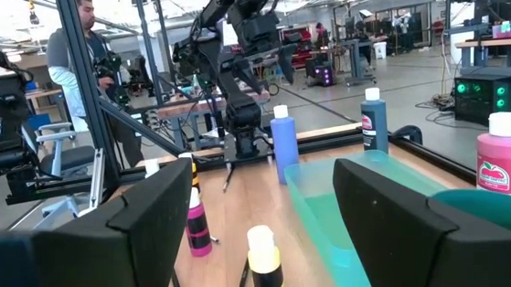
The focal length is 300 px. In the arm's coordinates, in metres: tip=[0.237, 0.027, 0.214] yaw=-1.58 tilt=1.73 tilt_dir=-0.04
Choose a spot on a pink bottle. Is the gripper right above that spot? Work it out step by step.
Pink bottle: at (505, 146)
Going straight down, the gripper lands: below the picture
Gap right in the picture ≈ 0.272 m
Gap up in the picture ≈ 0.213 m
Picture right, in the arm's axes = (cos(yaw), sin(yaw)) = (cos(-1.58), sin(-1.58)) = (-0.009, -1.000)
Picture up, in the arm's axes = (-sin(yaw), cos(yaw)) = (1.000, -0.009)
Move = gap right × picture right + gap up × picture up = 0.272 × (-0.009, -1.000) + 0.213 × (1.000, -0.009) = (0.211, -0.274) m
Target = tip + move = (0.237, 0.027) + (0.211, -0.274) = (0.448, -0.247) m
Distance to move = √(0.211² + (-0.274)²) = 0.346 m
Lined up (within 0.02 m)? 0.346 ≥ 0.02, so no
